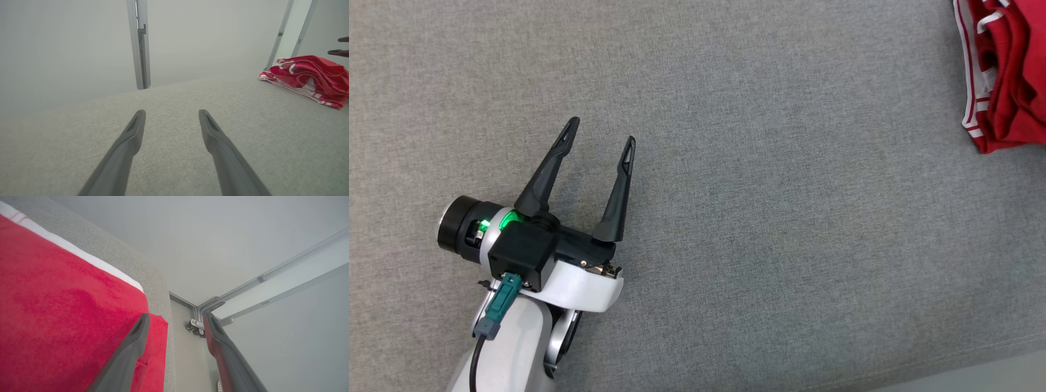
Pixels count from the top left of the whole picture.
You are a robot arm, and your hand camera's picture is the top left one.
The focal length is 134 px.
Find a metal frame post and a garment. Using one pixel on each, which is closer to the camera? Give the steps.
Metal frame post: pixel (139, 54), depth ~ 56.2 cm
Garment: pixel (308, 76), depth ~ 28.2 cm
Depths: 28.2 < 56.2
Closer: garment
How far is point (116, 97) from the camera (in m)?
0.28
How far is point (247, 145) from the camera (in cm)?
16.3
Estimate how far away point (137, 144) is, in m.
0.08
